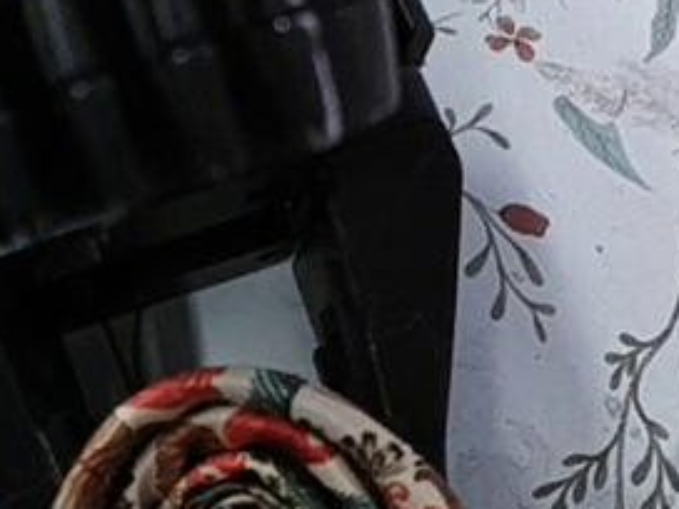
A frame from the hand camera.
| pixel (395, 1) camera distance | 0.126 m |
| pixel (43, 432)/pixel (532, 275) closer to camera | pixel (43, 432) |
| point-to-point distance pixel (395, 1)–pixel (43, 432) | 0.082 m |
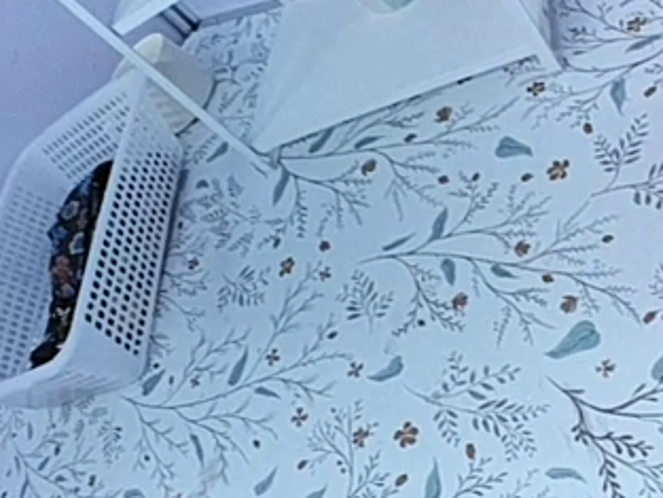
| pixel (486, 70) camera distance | 0.517 m |
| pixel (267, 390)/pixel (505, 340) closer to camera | pixel (505, 340) |
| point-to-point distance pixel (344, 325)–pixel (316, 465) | 0.104 m |
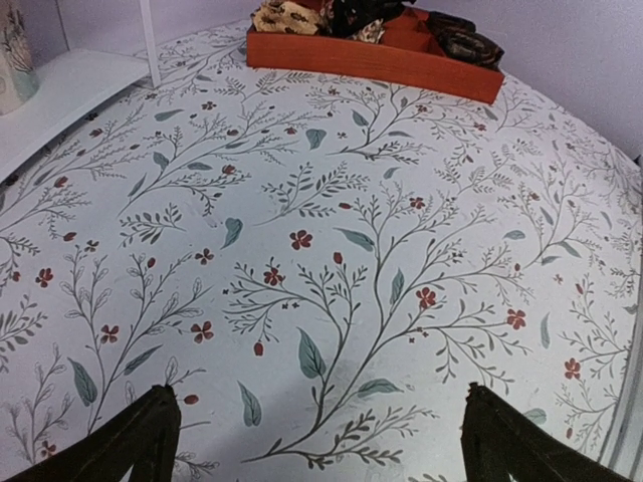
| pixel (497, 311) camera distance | 0.219 m |
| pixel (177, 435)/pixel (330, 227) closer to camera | pixel (177, 435) |
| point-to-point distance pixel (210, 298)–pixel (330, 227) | 0.100 m |
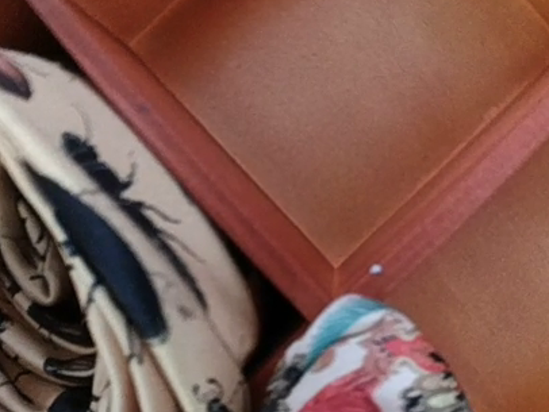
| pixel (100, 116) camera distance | 0.061 m |
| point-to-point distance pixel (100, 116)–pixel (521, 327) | 0.100 m |
